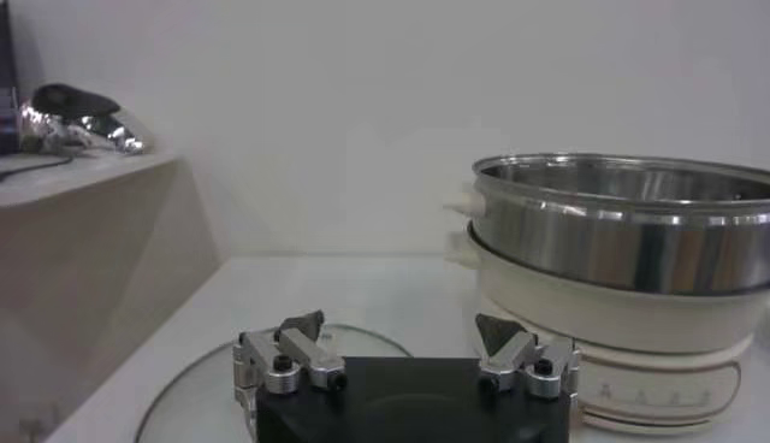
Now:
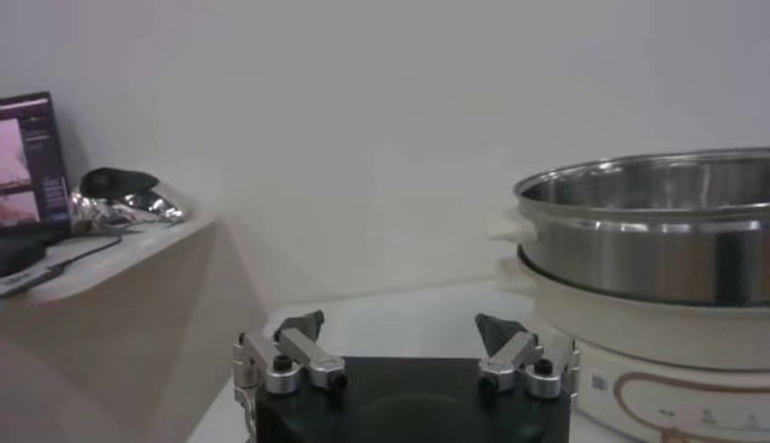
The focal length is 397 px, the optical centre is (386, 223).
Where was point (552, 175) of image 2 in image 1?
[512, 160]
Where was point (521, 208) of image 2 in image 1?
[477, 184]
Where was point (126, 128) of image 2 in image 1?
[91, 46]
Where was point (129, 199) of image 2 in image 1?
[86, 122]
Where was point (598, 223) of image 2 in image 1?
[544, 203]
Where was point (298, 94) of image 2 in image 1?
[280, 41]
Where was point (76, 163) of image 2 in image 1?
[29, 74]
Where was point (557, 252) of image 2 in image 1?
[504, 227]
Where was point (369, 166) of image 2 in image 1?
[343, 127]
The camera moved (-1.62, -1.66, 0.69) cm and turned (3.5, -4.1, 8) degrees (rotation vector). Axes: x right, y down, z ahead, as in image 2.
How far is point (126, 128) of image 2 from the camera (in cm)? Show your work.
Same point in image 1: (91, 46)
Lens distortion: small
Corrected for the turn = (91, 46) rotated by (-3.5, 4.1, -8) degrees = (120, 120)
Shift in y = 120 − 128 = -8 px, too small to triangulate
Depth by eye ≈ 69.1 cm
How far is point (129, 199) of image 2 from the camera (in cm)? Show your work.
Same point in image 1: (86, 122)
Lens distortion: small
Corrected for the turn = (86, 122) rotated by (-3.5, 4.1, -8) degrees = (122, 190)
Shift in y = 190 − 199 = -9 px, too small to triangulate
Depth by eye ≈ 64.8 cm
